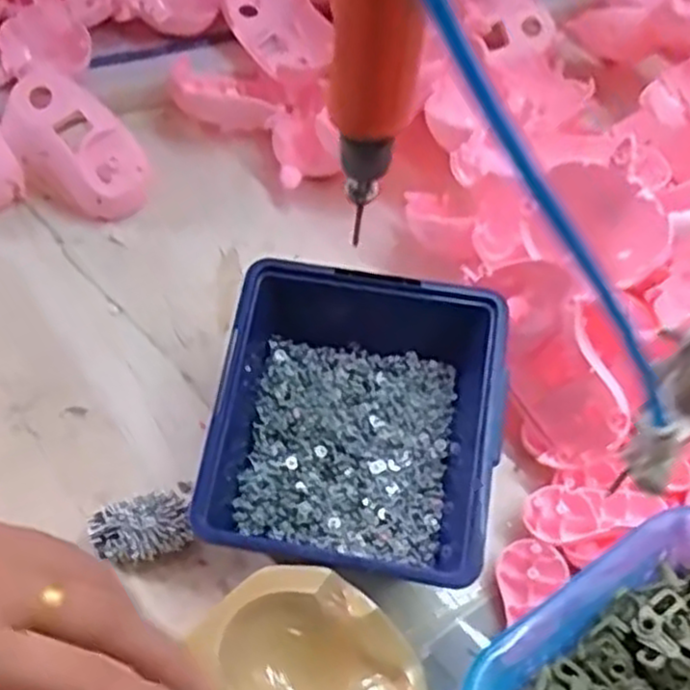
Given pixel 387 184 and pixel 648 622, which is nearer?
pixel 648 622

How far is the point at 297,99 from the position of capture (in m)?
0.618

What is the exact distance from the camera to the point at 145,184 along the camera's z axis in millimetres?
547

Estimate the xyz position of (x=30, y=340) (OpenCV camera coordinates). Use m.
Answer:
(-0.208, -0.003, 0.491)

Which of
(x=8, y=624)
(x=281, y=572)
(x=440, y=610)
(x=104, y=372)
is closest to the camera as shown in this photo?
(x=8, y=624)

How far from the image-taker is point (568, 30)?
2.117 ft

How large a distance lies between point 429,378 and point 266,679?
7.79 inches

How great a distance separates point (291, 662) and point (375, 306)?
20.3 centimetres

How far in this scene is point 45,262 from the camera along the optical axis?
539mm

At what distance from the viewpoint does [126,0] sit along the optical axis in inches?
23.76

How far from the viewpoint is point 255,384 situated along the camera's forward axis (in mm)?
447

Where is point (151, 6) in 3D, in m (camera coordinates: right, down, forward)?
(-0.152, -0.260, 0.621)

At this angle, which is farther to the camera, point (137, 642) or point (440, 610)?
point (440, 610)

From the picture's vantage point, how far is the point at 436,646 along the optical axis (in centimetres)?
39.6

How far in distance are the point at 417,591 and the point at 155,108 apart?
1.413ft

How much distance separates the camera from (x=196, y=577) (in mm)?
410

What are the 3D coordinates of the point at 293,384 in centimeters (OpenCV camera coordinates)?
(-3.1, 2.4, 45.3)

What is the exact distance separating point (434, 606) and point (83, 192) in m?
0.369

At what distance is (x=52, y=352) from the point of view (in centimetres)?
48.8

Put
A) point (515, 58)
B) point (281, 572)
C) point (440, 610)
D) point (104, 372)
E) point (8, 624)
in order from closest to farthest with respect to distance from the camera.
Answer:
point (8, 624), point (281, 572), point (440, 610), point (104, 372), point (515, 58)

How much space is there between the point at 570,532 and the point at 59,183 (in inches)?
16.47

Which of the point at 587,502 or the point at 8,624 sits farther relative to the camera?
the point at 587,502

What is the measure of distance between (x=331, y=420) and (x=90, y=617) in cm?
23.7
